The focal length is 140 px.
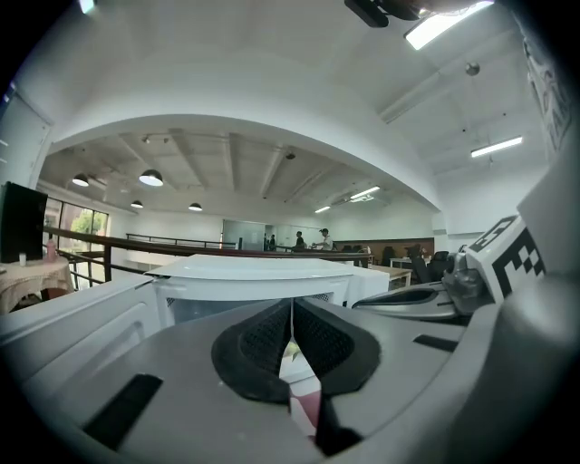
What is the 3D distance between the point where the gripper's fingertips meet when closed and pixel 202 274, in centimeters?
14.6

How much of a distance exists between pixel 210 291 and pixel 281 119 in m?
1.644

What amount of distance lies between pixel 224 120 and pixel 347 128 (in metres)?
1.550

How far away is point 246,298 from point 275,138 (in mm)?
1599

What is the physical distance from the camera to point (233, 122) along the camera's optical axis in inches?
42.19

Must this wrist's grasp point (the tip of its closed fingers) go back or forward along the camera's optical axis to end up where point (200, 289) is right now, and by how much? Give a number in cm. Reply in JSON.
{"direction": "forward", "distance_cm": 5.5}

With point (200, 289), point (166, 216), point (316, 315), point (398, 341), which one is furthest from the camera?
point (166, 216)

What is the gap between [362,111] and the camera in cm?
160.2

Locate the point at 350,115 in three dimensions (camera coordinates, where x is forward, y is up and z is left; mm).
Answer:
(1538, 1679, -865)

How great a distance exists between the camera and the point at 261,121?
1125 millimetres

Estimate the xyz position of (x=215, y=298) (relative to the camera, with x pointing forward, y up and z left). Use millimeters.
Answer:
(172, -97, 108)

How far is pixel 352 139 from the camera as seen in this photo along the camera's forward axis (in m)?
1.587

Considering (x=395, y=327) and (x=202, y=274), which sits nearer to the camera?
(x=395, y=327)

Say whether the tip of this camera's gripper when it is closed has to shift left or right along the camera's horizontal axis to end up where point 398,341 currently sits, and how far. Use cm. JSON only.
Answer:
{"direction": "right", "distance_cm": 4.1}

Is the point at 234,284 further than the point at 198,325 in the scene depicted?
Yes

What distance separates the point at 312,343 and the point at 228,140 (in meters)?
3.700

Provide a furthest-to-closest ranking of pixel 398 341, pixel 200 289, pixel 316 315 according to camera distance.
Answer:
pixel 200 289
pixel 316 315
pixel 398 341

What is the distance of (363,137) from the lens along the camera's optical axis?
1.657 m

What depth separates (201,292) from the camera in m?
0.165

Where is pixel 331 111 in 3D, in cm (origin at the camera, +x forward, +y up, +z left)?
(143.3, 158.5, -54.0)

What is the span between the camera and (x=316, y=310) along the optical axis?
7.8 centimetres

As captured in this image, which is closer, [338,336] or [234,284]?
[338,336]

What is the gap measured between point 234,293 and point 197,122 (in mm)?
1651

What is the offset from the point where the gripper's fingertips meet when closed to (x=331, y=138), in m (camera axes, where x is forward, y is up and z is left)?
(1.349, 1.202, -0.493)

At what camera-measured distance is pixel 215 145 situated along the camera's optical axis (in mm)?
2831

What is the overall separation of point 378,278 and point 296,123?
1.645 m

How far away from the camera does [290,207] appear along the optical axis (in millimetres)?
5428
